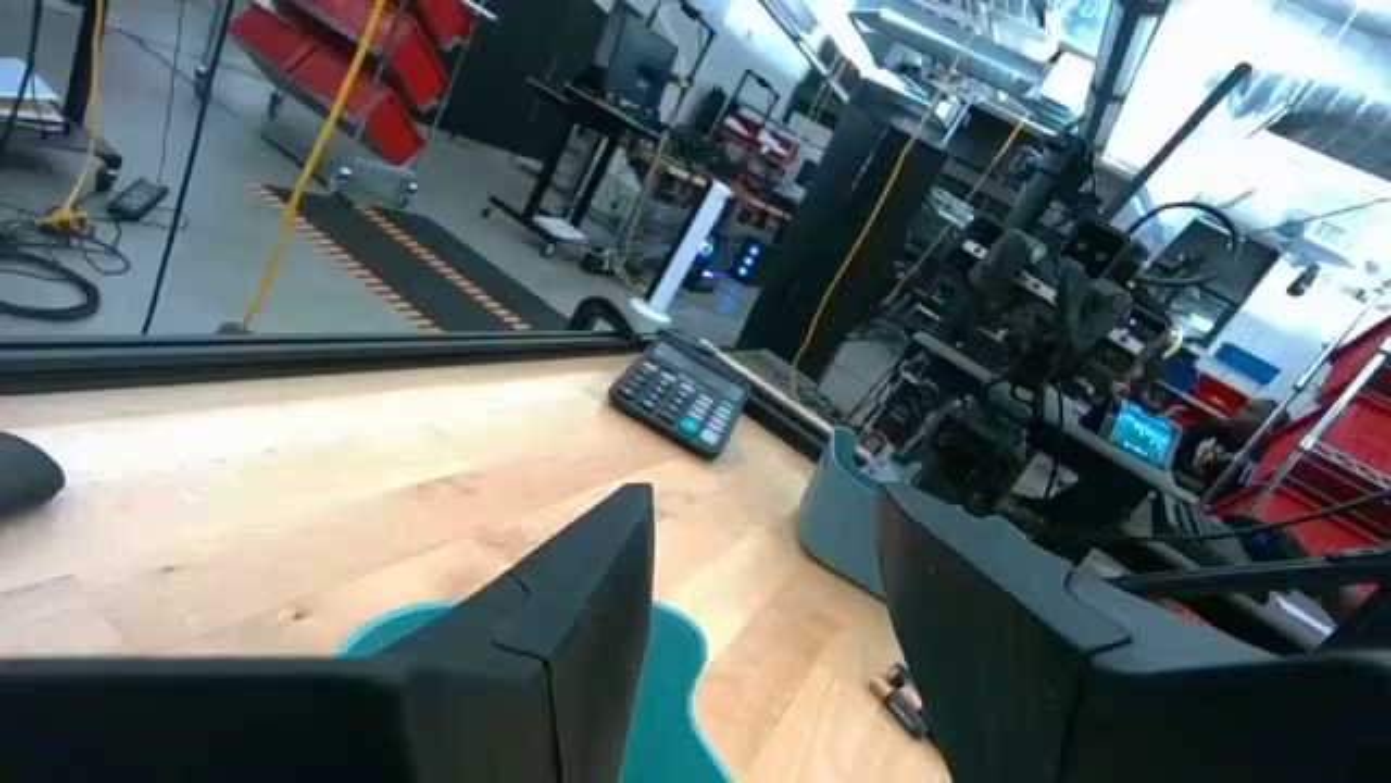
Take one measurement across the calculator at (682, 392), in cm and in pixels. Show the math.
Real span ≈ 11.6 cm
Edge pixels: (634, 364), (736, 423)
Span in the image = √((736 − 634)² + (423 − 364)²) = 118 px
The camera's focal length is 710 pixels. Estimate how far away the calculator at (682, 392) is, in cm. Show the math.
Distance from the camera = focal length × real span ÷ span in the image = 710 × 11.6 ÷ 118 = 69.8 cm
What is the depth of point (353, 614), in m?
0.301
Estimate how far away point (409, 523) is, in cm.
37.1
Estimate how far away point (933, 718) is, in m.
0.088
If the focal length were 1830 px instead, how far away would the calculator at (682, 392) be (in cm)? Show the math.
Distance from the camera = focal length × real span ÷ span in the image = 1830 × 11.6 ÷ 118 = 179.9 cm
